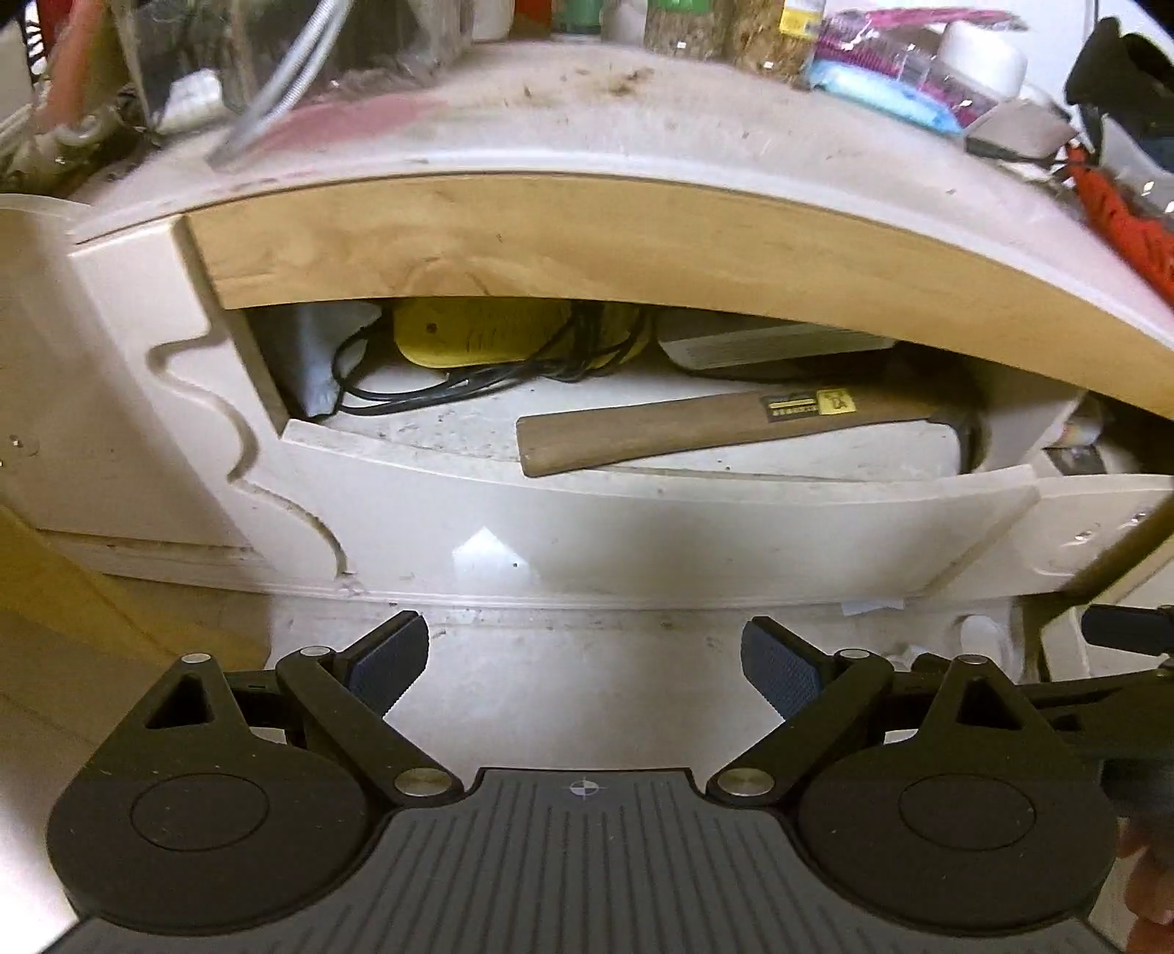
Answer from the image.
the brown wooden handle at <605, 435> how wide Around 1.1 inches across.
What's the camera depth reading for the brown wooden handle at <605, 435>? That's 11.1 inches.
